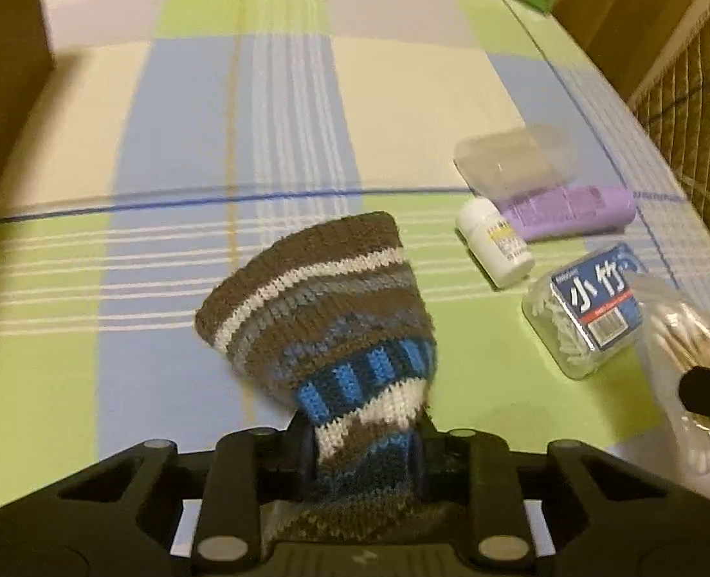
Q: What's the camera depth reading for point (173, 256) in mm?
A: 233
Q: Along the viewing direction, how far away is point (163, 275) in mm?
A: 227
Q: Where along the depth axis is point (227, 389), counting from the camera in mm?
A: 204
